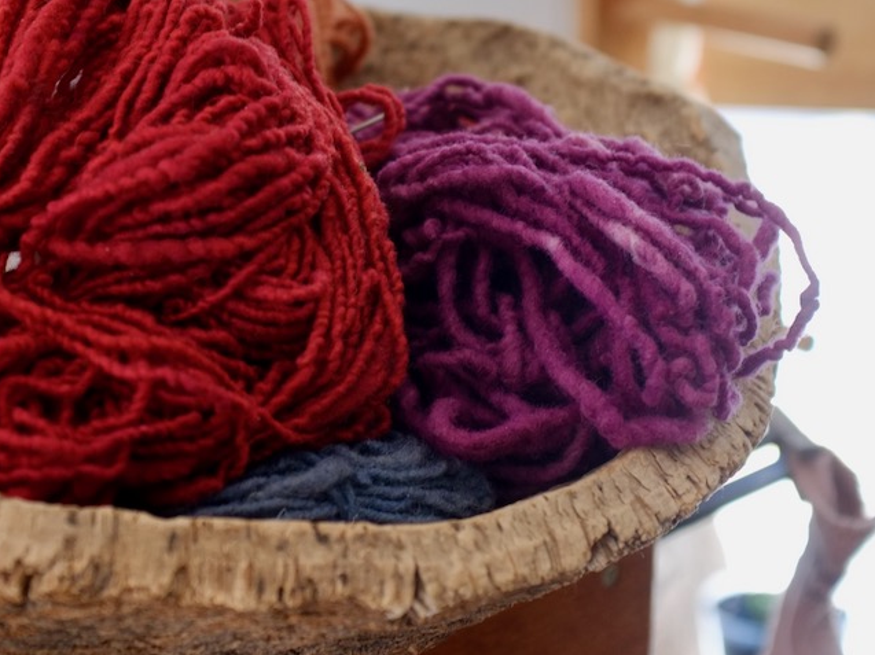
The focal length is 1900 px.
Question: between the magenta yarn skein near (569,287) and the wooden dowel near (723,19) which is further from camera
Answer: Probably the wooden dowel.

Question: how far apart the gray-blue yarn skein near (357,485) and the wooden dowel near (723,19)
Answer: My estimate is 750mm.

Question: Need depth of the spot at pixel (160,154) from the camera.
Answer: Roughly 493mm.

